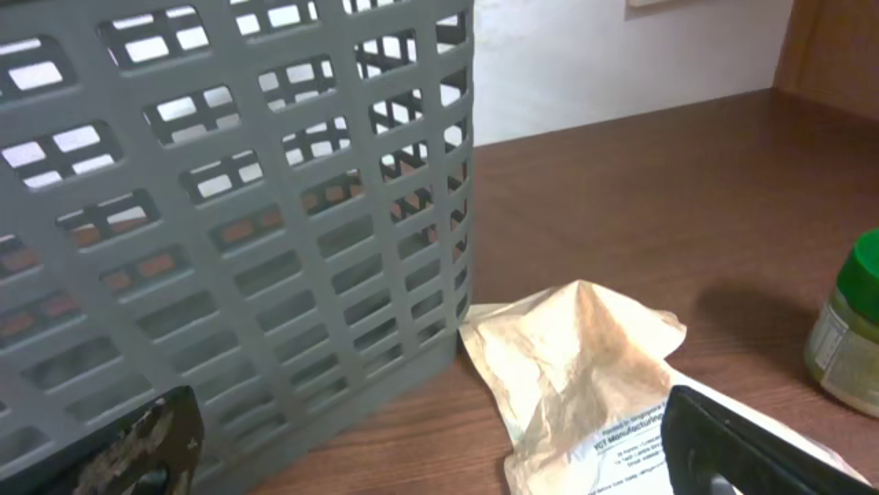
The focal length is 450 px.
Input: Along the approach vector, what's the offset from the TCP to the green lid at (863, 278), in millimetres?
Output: Approx. 121 mm.
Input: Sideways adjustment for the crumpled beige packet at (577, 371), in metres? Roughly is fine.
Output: Right 0.08 m.
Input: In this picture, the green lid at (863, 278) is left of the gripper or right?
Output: Right.
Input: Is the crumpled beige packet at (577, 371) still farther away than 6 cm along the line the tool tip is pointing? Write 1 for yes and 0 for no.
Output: 1
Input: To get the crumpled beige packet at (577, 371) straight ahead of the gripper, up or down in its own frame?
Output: Down.
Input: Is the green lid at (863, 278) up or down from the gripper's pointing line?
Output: Down.
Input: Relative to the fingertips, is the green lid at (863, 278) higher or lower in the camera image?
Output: Higher.
